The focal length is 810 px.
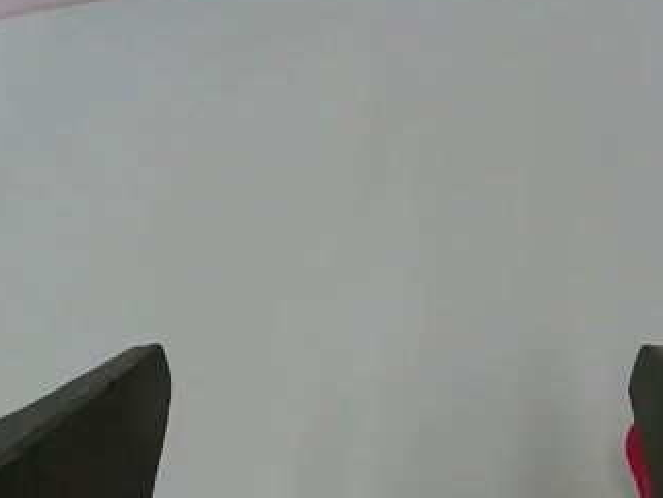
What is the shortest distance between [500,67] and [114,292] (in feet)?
0.800

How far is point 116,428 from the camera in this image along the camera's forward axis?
0.386 ft

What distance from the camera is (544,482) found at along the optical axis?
0.296m

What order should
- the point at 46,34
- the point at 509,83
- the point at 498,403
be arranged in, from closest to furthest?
1. the point at 498,403
2. the point at 509,83
3. the point at 46,34

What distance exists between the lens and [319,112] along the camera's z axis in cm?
47.0

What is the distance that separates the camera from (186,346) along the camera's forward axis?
0.391m

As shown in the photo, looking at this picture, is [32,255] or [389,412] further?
[32,255]

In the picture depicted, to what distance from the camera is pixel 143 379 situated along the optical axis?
0.429 feet

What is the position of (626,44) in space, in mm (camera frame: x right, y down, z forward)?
(160, -110, 431)

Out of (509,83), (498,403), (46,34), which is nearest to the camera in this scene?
(498,403)

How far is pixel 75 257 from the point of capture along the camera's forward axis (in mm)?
455

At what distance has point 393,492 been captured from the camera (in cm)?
31.2

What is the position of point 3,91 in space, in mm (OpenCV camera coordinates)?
(-230, -108, 589)

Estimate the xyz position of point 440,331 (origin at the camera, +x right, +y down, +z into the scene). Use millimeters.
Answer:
(49, 38, 352)

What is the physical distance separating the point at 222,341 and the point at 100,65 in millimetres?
274

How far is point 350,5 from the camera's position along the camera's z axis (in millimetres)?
531

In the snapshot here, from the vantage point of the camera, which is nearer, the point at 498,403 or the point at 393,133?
the point at 498,403

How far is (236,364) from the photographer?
1.229 ft

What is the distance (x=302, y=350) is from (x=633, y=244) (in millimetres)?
158

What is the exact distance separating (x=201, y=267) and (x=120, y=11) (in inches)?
11.02

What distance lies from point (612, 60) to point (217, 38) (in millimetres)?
259

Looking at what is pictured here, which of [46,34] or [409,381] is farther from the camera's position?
[46,34]

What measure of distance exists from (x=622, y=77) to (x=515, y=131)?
64 mm
